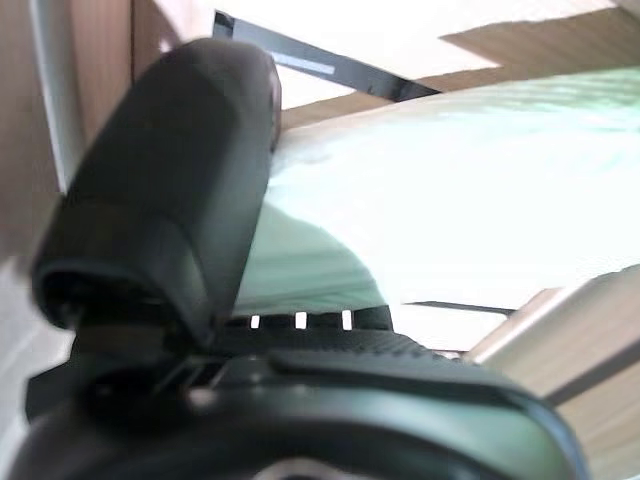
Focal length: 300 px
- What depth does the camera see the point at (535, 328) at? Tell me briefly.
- About 10.8 inches from the camera.
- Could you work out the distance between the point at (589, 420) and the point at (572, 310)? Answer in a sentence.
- It's about 3.5 inches.
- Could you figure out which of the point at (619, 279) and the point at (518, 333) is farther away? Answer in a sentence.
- The point at (518, 333) is farther.
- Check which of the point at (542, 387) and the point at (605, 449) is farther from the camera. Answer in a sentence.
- My answer is the point at (542, 387).
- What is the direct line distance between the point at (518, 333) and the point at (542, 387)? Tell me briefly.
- Straight line: 1.9 inches.
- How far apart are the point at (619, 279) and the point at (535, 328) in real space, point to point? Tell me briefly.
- Just about 3.0 inches.
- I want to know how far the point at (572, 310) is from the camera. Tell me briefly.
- Maybe 10.0 inches.
